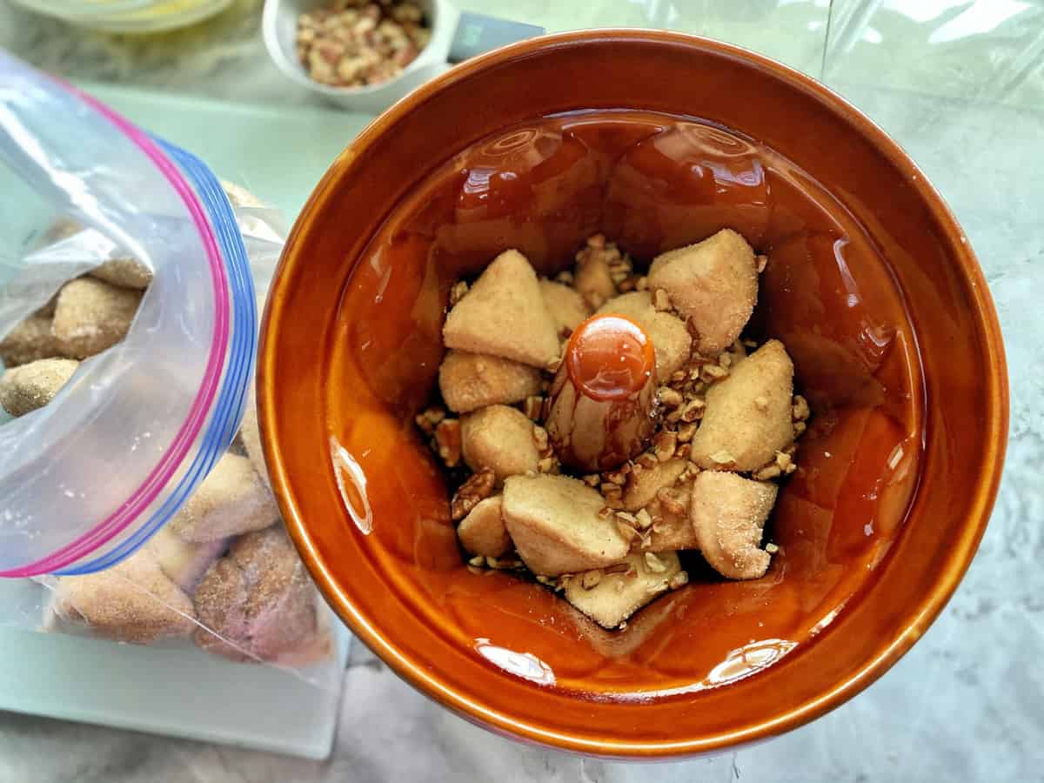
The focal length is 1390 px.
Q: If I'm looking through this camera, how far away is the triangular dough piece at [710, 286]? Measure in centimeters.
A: 52.5 cm or so.
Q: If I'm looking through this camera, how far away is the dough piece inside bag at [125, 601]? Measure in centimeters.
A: 58.5 cm or so.
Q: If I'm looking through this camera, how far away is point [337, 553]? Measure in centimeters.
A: 48.1 cm or so.
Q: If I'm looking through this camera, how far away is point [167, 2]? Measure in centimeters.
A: 68.6 cm or so.
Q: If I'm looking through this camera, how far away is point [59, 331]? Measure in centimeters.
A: 60.0 cm or so.
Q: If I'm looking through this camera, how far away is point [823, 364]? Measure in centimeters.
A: 52.0 cm or so.
